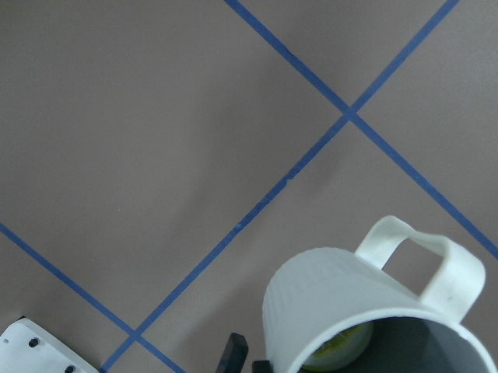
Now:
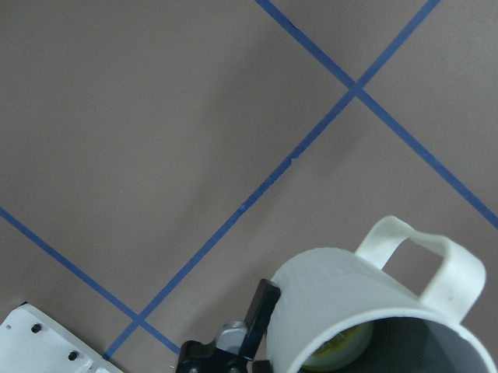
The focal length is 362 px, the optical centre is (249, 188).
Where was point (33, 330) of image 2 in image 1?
[31, 344]
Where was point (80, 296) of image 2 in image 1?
[77, 311]
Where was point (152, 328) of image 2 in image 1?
[148, 343]
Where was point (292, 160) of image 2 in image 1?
[288, 181]
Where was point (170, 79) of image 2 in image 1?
[169, 101]
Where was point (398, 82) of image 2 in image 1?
[390, 108]
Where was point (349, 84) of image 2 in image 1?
[344, 109]
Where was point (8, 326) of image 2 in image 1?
[6, 340]
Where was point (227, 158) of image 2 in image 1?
[224, 178]
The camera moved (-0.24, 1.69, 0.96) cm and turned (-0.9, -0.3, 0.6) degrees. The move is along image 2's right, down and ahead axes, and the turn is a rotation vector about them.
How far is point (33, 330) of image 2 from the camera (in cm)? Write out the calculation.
Match in image 1: (31, 344)
Lens distortion: small
Without the rotation = (31, 344) rotated by (0.9, 0.3, -0.6) degrees = (37, 339)
Shift in y = 339 - 330 = 9 px, too small to triangulate
Depth ~ 47.5 cm
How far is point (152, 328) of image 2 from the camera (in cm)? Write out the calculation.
Match in image 1: (148, 343)
Lens distortion: small
Without the rotation = (148, 343) rotated by (0.9, 0.3, -0.6) degrees = (152, 337)
Shift in y = 337 - 328 = 9 px, too small to triangulate
Depth ~ 47.9 cm
